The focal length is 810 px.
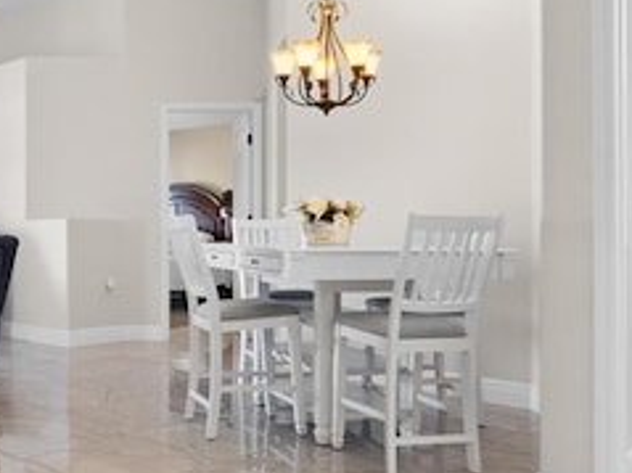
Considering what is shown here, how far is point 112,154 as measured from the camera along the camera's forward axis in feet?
22.3

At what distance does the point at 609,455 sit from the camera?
9.61 ft

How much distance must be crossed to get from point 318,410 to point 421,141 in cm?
202

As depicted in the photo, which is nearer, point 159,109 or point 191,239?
point 191,239

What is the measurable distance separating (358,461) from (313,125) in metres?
2.73

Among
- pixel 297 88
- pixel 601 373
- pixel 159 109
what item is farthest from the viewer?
pixel 159 109

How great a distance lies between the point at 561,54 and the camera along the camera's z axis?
2.97 m

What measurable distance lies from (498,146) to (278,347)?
1796mm

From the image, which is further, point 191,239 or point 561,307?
point 191,239

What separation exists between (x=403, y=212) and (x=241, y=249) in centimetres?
164

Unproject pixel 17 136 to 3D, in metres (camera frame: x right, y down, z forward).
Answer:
(-2.58, -0.87, 6.59)

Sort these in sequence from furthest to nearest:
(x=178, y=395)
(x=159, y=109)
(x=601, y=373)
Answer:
(x=159, y=109) > (x=178, y=395) > (x=601, y=373)

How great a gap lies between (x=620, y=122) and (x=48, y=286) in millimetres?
4915

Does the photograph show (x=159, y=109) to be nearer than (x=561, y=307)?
No

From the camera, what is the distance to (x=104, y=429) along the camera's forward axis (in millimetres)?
3813

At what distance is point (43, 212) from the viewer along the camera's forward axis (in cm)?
664

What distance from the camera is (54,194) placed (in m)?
6.66

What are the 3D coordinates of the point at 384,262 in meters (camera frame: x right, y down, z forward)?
(0.26, 0.11, 3.55)

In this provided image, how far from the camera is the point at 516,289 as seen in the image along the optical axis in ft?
15.7

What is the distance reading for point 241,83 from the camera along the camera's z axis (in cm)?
735

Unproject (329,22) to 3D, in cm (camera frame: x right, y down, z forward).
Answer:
(4, -113, 436)

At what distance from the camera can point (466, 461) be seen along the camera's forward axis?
3.63 meters

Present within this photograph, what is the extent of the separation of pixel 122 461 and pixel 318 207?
1528 mm
